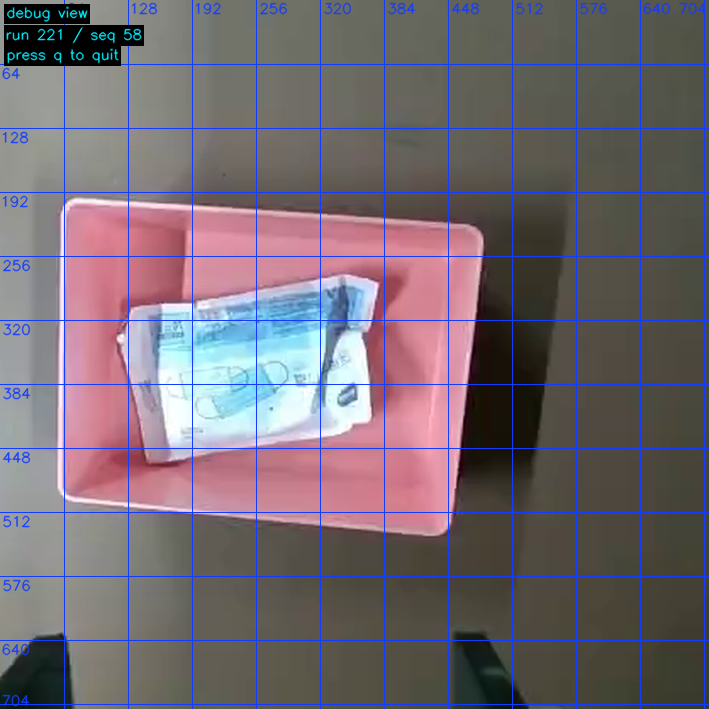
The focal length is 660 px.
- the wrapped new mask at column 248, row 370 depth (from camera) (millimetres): 584
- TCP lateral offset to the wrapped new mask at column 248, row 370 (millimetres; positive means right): -41
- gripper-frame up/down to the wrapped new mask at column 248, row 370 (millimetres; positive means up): 39
